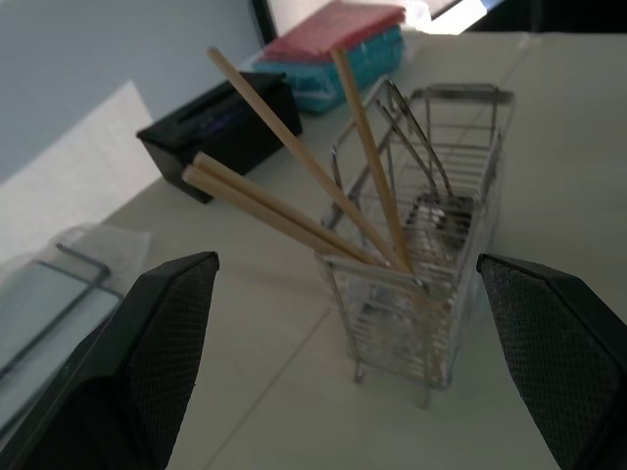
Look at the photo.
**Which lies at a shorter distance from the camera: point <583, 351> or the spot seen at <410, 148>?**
Point <583, 351>

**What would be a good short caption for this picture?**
Chopsticks leaning in a wire utensil holder

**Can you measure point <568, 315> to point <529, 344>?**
1.6 centimetres

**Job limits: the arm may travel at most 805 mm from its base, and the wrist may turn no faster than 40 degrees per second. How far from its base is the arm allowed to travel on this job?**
At most 805 mm

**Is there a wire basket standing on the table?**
Yes, a metal wire basket is standing on the table.

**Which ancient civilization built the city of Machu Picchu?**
Machu Picchu was built by the Inca civilization.

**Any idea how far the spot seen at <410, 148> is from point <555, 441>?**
24.8 centimetres

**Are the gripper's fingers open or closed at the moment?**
Open

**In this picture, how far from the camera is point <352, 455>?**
26.8 centimetres

